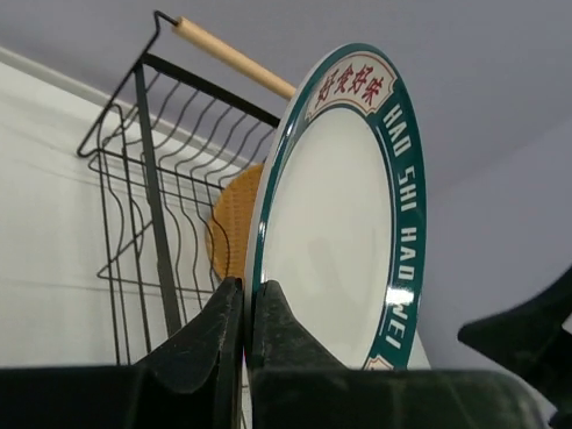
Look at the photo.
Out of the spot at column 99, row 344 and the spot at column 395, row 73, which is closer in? The spot at column 395, row 73
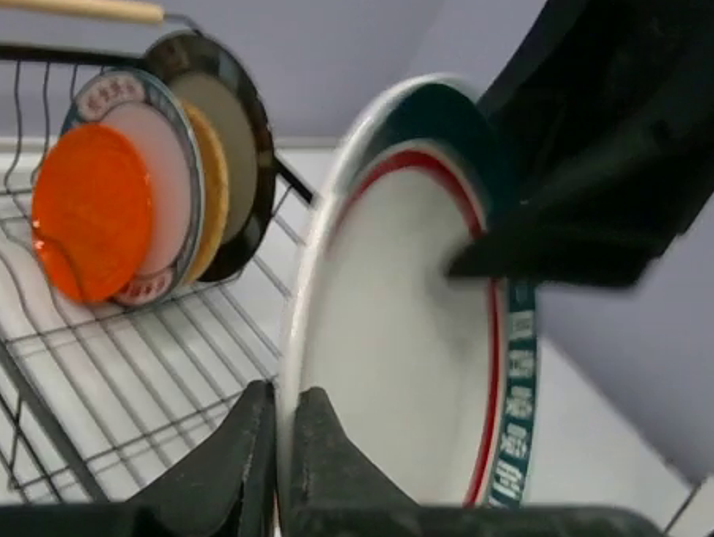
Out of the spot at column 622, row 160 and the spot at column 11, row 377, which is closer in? The spot at column 622, row 160
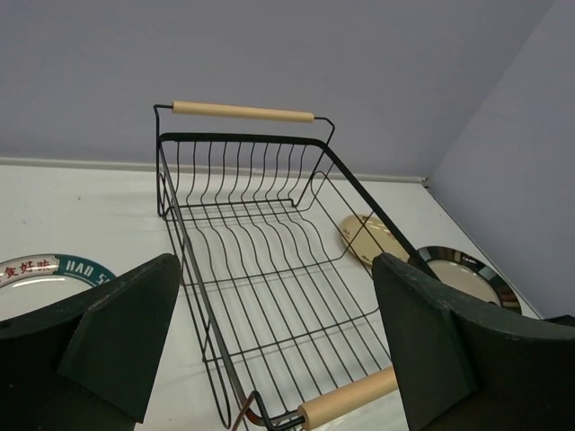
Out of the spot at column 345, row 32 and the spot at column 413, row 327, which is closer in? The spot at column 413, row 327
